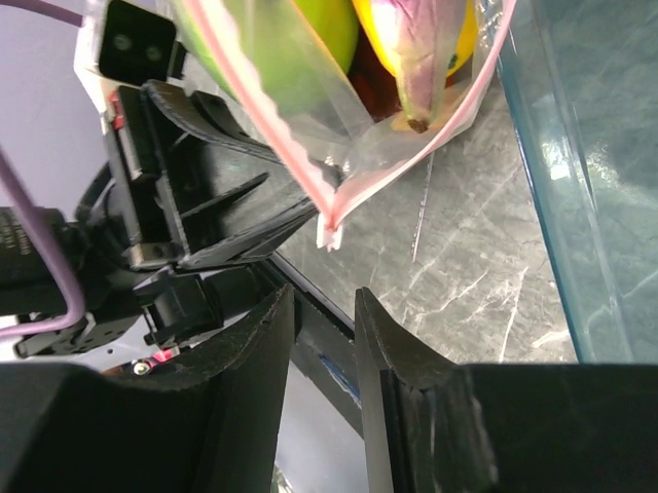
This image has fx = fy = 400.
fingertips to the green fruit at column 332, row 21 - 12 centimetres
